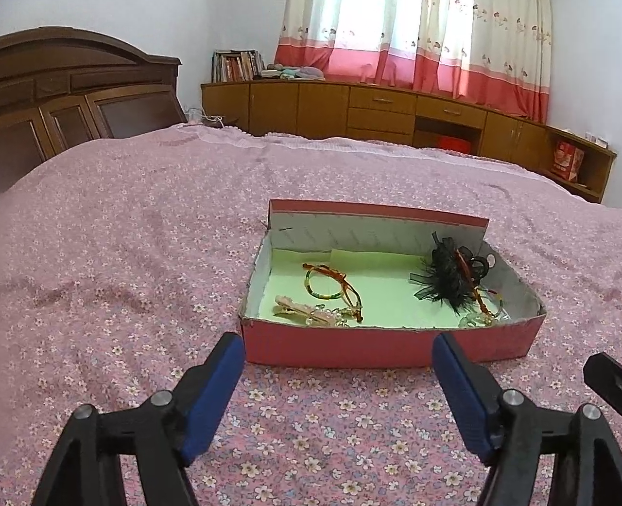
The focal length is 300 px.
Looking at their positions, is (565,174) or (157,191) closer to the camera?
(157,191)

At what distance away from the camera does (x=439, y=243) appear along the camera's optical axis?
33.7 centimetres

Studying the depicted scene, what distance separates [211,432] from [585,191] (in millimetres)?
2362

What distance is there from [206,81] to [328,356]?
2.48 meters

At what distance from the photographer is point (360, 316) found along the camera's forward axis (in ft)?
0.92

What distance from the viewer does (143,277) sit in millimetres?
305

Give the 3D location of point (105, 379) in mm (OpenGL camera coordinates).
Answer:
(-174, -102, -189)

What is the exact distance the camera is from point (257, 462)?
159 mm

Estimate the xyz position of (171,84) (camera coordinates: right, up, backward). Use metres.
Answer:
(-0.861, 1.013, -1.454)

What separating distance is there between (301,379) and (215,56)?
258.7 cm

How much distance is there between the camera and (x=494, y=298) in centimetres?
30.6

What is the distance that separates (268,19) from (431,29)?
136.3 centimetres

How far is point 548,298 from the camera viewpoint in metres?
0.29

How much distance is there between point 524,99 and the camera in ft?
6.53

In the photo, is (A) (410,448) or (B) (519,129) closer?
(A) (410,448)

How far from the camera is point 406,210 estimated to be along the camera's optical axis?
0.33 meters

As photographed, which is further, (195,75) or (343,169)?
(195,75)
